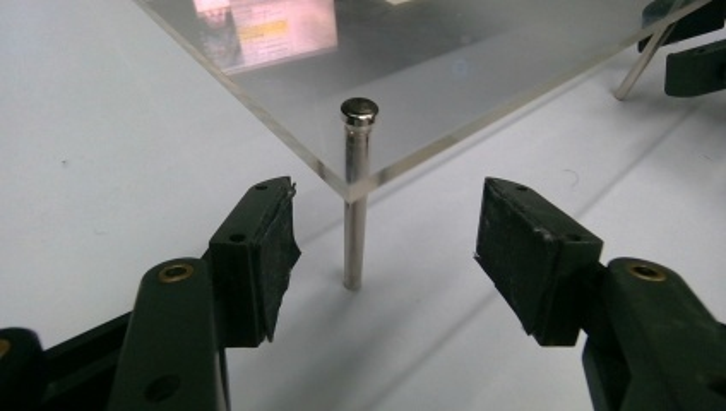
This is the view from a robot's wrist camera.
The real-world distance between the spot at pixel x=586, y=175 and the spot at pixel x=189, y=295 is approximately 186 mm.
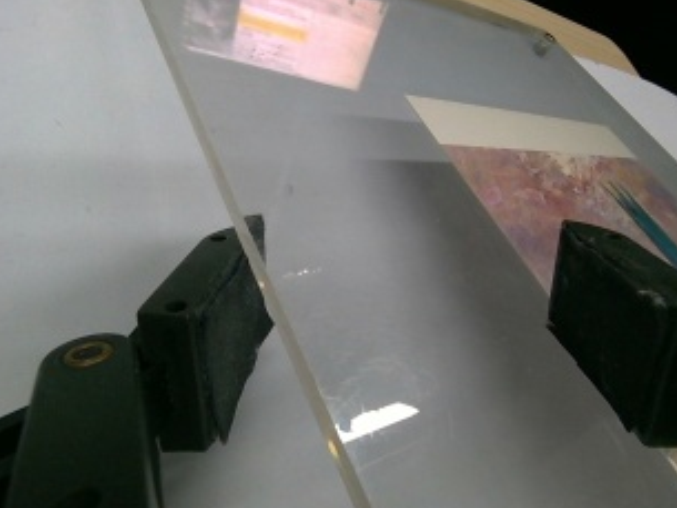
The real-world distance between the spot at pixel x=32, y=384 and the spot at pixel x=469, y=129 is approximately 127 mm.
